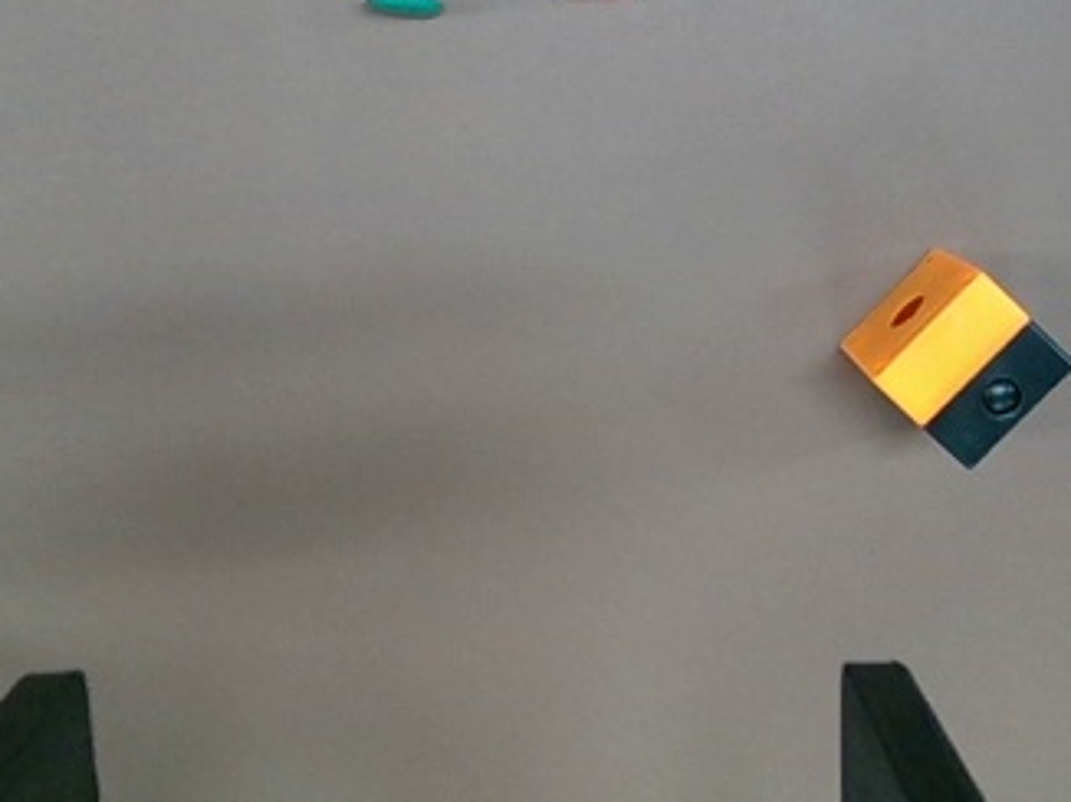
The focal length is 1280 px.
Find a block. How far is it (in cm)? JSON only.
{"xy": [951, 350], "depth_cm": 58.6}
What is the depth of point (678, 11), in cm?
64.1
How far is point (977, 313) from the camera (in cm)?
58.4
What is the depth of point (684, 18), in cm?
64.2
